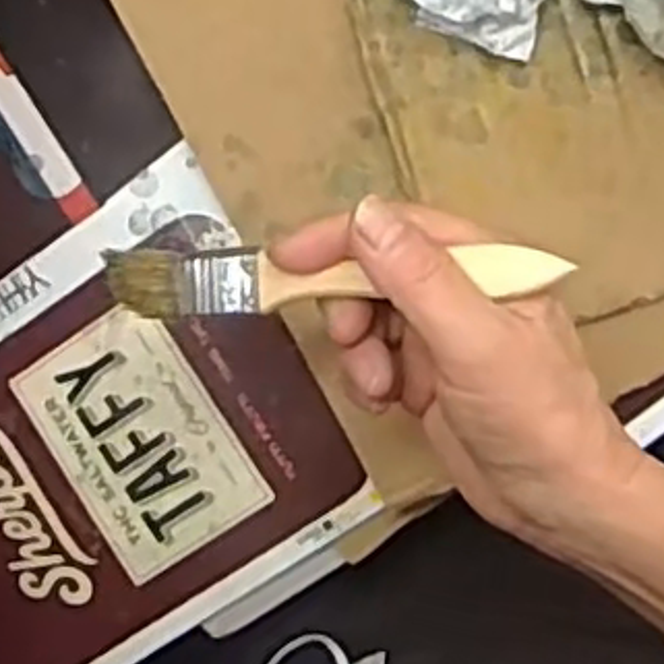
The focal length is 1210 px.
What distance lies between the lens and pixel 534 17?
0.475 m

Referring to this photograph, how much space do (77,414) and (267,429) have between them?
8.4cm

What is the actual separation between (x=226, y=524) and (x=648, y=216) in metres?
0.212

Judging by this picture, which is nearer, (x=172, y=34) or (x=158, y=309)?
(x=158, y=309)

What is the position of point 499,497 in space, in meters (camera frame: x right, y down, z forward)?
(0.052, 0.052, 0.386)

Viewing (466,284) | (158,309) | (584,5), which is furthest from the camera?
(584,5)

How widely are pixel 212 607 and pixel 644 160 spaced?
25.4cm

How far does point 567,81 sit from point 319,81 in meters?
0.098

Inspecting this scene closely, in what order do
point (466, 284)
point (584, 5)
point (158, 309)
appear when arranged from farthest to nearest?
point (584, 5), point (158, 309), point (466, 284)

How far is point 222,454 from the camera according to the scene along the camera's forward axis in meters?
0.511

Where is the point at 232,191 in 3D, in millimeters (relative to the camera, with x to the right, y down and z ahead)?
(-41, -58, 495)

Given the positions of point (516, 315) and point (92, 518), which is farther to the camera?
point (92, 518)

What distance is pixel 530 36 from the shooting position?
18.80 inches

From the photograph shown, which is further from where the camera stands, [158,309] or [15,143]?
[15,143]

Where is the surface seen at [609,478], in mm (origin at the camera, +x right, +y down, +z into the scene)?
(83, 44, 373)

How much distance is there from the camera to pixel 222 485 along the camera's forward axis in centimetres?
51.1

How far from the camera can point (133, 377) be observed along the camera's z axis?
0.515 m

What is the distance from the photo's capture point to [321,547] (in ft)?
1.675

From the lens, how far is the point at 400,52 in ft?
1.596

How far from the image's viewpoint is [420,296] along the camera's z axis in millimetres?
360

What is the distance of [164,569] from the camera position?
0.515m

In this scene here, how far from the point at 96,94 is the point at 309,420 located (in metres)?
0.167
